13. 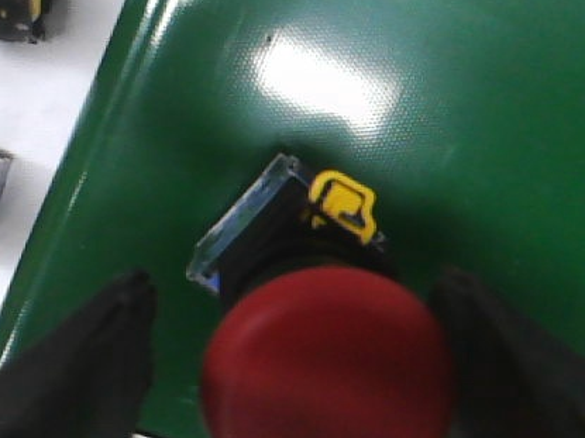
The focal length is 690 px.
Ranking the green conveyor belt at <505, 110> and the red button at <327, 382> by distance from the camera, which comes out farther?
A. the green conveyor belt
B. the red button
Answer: A
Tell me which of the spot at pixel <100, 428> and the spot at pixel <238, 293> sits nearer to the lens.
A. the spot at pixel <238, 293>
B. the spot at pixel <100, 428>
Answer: B
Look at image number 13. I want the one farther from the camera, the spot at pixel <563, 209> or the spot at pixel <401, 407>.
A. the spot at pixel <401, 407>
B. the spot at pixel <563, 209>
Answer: B
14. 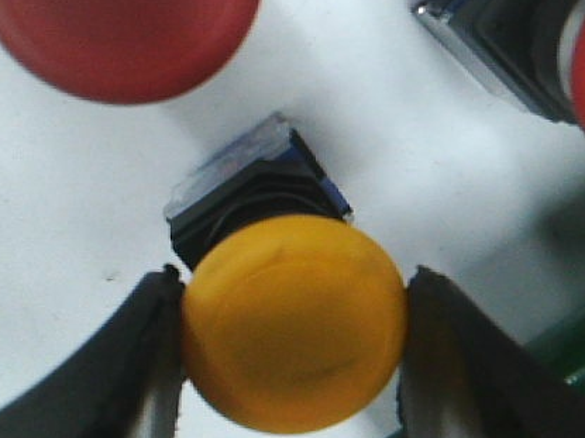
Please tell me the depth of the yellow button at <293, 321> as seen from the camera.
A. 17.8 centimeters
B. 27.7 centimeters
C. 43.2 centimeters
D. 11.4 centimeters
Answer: D
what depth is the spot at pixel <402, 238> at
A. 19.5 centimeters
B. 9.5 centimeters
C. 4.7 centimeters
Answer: A
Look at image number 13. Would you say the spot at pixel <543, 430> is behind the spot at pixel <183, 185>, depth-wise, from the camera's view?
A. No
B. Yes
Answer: A
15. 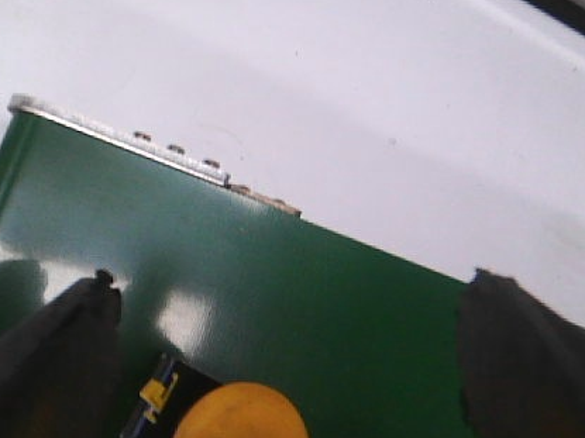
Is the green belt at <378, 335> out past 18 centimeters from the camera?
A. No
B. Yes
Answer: B
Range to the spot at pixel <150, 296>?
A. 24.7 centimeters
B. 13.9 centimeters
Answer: A
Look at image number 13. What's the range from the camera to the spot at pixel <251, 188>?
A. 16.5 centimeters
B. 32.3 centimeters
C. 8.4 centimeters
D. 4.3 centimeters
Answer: A
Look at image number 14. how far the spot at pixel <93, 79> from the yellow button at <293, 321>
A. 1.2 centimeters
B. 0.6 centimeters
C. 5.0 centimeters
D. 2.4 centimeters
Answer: C
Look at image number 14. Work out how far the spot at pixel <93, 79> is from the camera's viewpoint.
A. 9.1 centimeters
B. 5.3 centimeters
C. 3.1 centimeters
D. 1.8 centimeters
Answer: A
